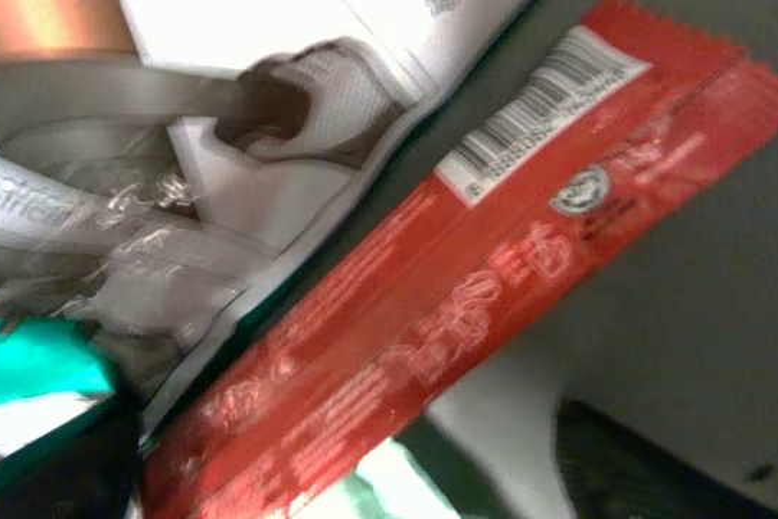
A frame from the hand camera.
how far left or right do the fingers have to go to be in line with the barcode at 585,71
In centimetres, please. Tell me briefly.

3.6 centimetres right, roughly.

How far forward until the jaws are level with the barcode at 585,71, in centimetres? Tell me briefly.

About 0.5 centimetres.

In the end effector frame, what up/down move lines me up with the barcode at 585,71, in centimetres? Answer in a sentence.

Move 6.7 centimetres up.

